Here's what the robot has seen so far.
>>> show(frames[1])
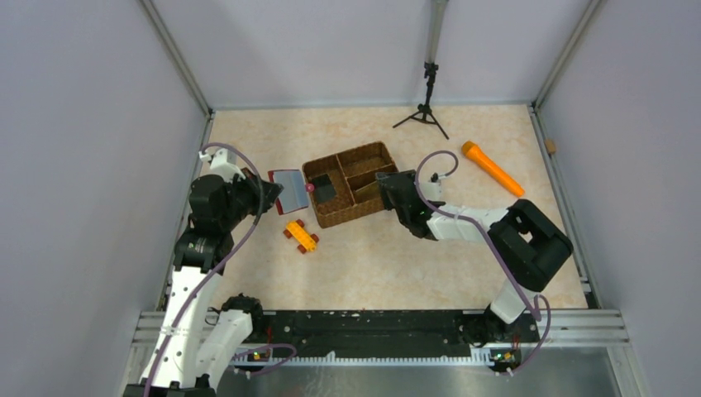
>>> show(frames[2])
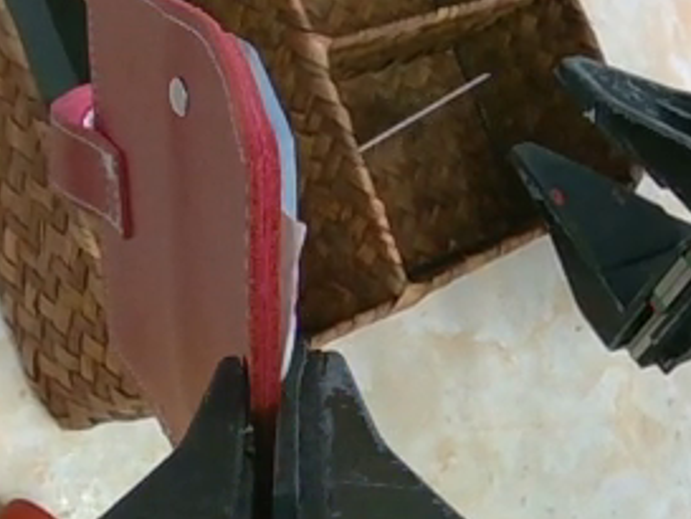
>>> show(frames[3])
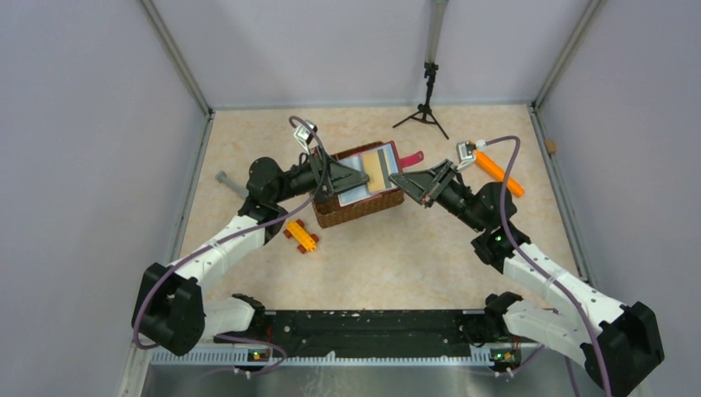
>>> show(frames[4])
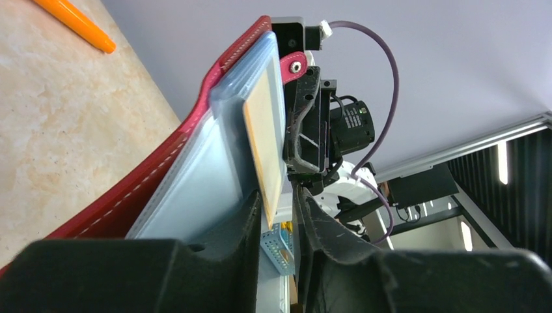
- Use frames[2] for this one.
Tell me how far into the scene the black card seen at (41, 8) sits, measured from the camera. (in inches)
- Its depth is about 16.0in.
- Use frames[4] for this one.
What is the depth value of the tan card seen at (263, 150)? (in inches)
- Roughly 5.7in.
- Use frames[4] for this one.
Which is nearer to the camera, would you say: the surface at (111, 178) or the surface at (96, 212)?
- Looks like the surface at (96, 212).
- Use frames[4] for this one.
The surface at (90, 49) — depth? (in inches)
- I'd estimate 20.3in.
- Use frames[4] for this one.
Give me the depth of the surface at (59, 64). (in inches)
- 17.2in from the camera.
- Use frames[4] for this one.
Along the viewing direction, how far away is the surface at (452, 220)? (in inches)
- 173.9in.
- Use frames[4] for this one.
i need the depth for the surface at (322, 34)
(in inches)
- It's roughly 11.2in from the lens.
